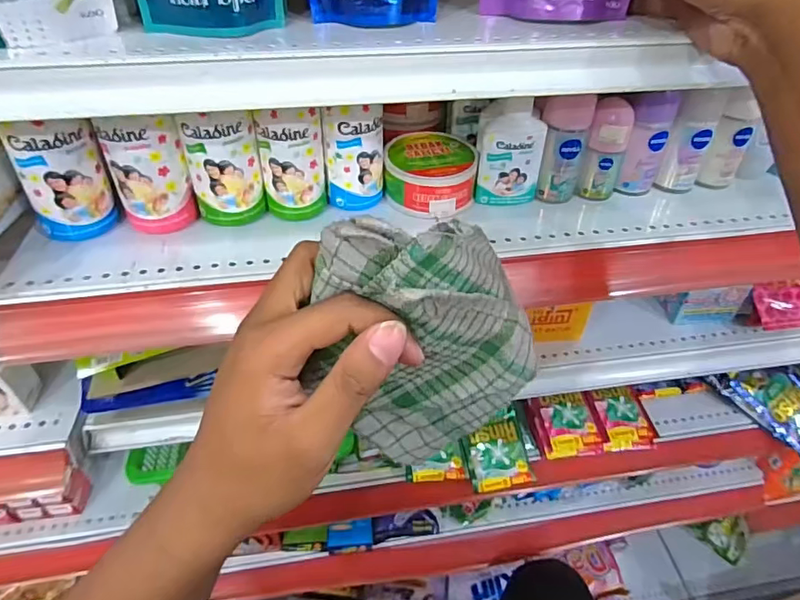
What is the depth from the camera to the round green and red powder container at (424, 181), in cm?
44.8
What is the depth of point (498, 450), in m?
0.617
